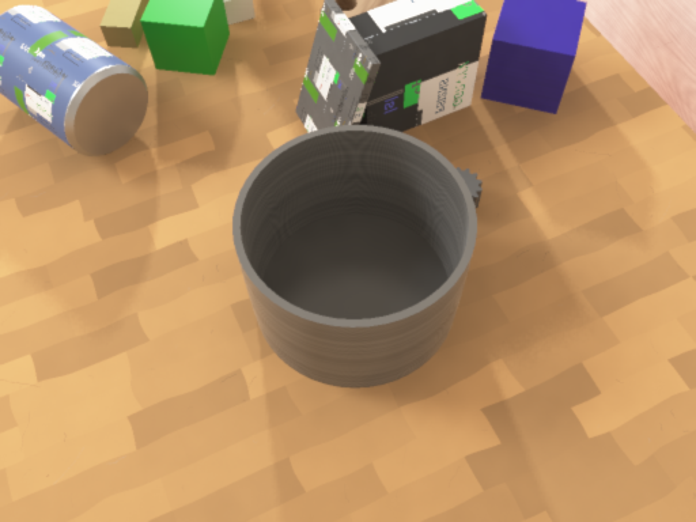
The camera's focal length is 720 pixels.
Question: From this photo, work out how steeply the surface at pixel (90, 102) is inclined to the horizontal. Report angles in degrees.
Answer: 89 deg

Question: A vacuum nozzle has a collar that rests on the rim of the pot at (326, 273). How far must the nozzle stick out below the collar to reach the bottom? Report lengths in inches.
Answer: 3 in

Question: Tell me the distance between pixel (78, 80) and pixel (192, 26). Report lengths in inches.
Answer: 4 in

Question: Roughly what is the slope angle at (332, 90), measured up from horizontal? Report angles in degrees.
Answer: 73 deg

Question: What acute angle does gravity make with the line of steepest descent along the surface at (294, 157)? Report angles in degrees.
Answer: 0 deg

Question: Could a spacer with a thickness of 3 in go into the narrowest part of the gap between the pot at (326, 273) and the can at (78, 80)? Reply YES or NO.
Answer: YES

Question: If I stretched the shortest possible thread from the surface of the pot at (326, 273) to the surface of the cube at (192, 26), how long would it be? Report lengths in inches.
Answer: 7 in

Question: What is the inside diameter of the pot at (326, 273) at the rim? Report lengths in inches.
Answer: 5 in

